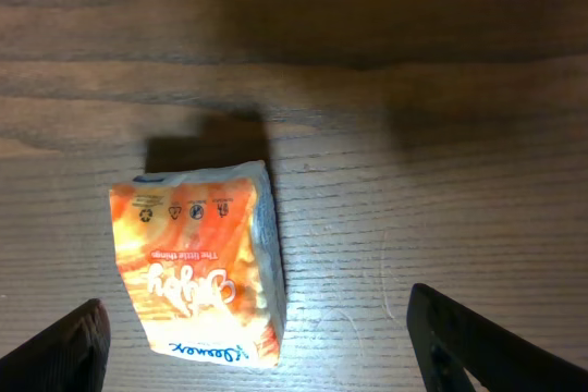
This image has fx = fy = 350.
Q: Before I pick it up, is the packet at <192, 217> wider than 9 cm? Answer yes or no.
A: no
Q: Camera-to-packet at <192, 217> range? Answer in cm. Reply in plain English.
A: It's about 11.1 cm away.
